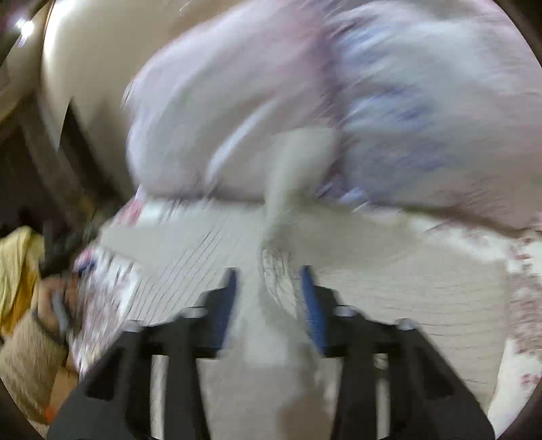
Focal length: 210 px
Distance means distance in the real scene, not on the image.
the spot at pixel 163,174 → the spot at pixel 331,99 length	35.7cm
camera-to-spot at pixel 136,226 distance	43.4cm
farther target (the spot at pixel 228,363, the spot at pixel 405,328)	The spot at pixel 228,363
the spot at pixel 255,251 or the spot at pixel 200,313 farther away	The spot at pixel 255,251
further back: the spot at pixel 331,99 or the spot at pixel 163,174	The spot at pixel 163,174
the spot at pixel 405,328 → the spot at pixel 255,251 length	23.6cm
